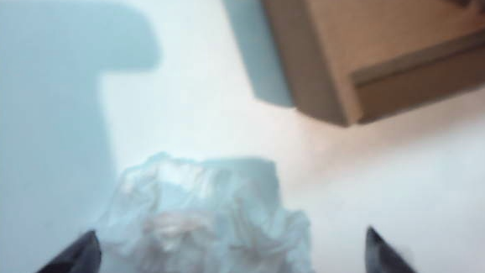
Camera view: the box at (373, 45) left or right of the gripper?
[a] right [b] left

a

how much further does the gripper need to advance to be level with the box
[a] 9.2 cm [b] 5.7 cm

a

